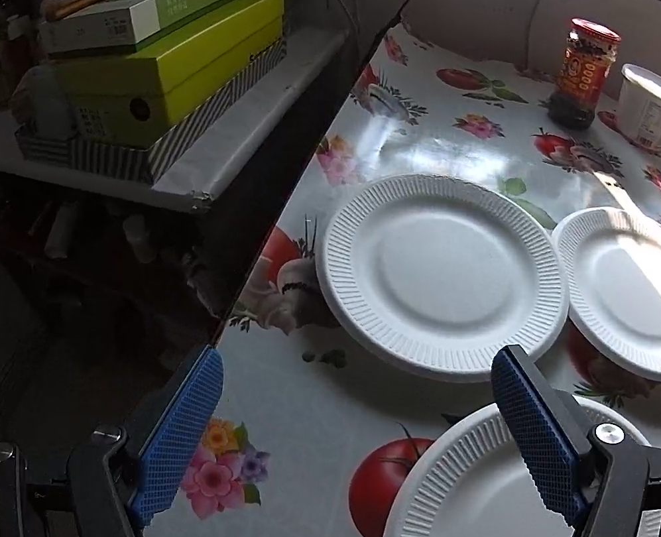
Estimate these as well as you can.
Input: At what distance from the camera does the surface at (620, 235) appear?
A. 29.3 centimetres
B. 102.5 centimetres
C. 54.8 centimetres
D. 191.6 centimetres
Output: A. 29.3 centimetres
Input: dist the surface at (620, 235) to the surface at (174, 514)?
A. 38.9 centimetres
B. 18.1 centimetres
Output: A. 38.9 centimetres
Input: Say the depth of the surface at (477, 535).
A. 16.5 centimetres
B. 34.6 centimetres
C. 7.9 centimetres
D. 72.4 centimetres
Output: A. 16.5 centimetres
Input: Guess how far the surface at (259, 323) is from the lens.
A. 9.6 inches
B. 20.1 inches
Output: A. 9.6 inches
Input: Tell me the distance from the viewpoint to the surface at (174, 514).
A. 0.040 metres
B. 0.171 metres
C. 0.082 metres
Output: B. 0.171 metres
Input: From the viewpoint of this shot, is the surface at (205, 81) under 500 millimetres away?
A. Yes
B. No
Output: A. Yes
